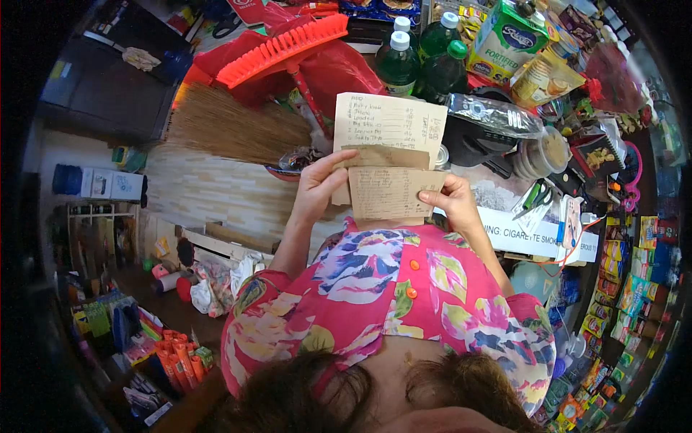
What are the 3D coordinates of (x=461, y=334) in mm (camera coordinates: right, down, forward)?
(105, 122, 184)

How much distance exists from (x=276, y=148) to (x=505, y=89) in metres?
0.790

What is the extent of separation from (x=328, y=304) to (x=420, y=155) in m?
0.215

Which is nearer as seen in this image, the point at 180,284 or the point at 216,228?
the point at 180,284

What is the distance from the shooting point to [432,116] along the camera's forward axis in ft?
0.905

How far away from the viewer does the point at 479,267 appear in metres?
0.266

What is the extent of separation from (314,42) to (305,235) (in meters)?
0.350

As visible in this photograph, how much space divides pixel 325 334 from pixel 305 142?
33.30 inches

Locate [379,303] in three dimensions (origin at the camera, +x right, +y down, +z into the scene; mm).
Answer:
(22, 93, 219)

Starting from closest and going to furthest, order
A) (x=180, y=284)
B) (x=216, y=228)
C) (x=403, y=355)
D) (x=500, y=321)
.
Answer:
(x=403, y=355) → (x=500, y=321) → (x=180, y=284) → (x=216, y=228)

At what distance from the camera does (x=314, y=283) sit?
24.4 cm

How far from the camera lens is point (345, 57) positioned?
35.8cm

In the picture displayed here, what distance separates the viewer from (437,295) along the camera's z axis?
232 mm

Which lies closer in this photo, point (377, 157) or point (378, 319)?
point (378, 319)

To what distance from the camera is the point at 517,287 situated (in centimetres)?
71.3

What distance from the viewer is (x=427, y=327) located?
0.192 m

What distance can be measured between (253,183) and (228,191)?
0.614 feet

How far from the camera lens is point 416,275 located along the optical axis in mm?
250

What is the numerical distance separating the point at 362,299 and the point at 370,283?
0.023m

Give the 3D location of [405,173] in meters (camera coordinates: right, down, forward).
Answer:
(0.066, -0.058, 0.303)

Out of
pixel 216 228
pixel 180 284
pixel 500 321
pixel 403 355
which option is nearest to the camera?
pixel 403 355

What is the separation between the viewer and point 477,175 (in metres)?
0.536

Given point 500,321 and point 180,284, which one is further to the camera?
point 180,284
